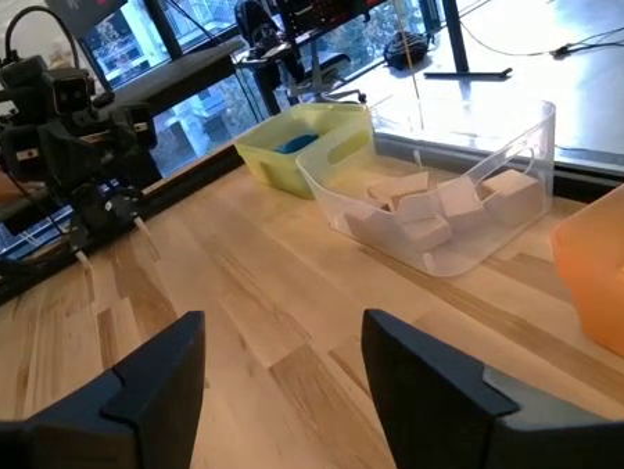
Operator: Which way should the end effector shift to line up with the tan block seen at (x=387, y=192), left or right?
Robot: Right.
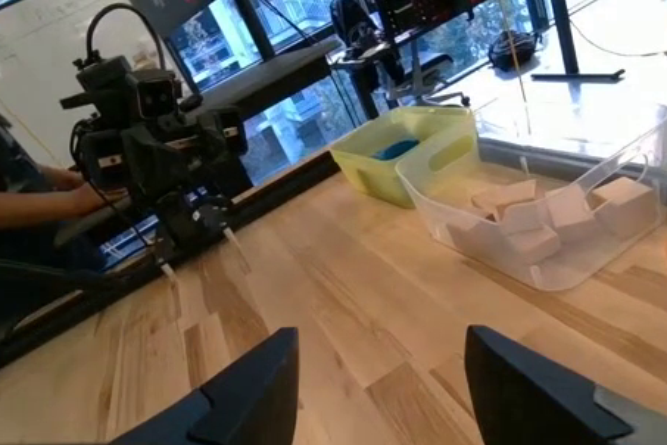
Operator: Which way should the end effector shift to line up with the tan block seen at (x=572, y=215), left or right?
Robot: Right.
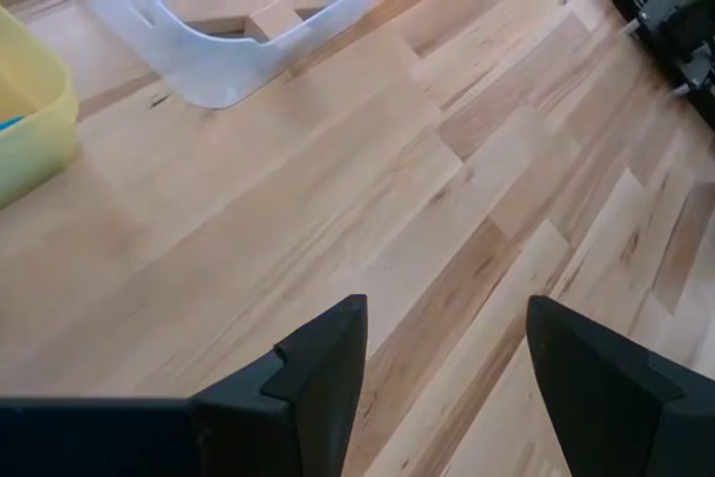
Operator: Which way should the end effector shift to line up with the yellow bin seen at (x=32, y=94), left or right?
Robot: Left.
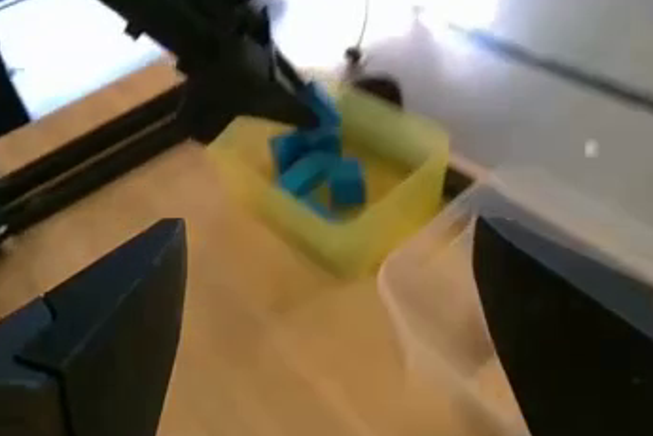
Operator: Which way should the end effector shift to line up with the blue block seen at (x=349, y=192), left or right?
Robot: Right.
